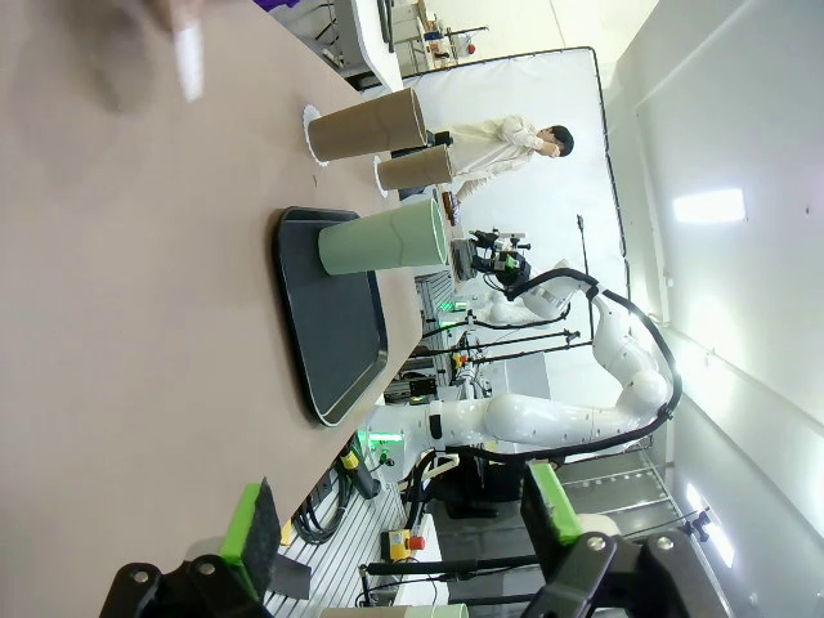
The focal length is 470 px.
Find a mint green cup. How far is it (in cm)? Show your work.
Pixel: (407, 234)
Endpoints: (379, 213), (385, 269)
Size in the image = √((385 - 379)² + (269 - 213)²) = 56 px
Actual size ≈ 6.9 cm
Distance = focal length × actual size / size in the image = 470 × 6.9 / 56 = 57.9 cm
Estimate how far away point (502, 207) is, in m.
3.494
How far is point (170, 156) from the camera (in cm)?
32.4
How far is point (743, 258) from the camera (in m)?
2.644
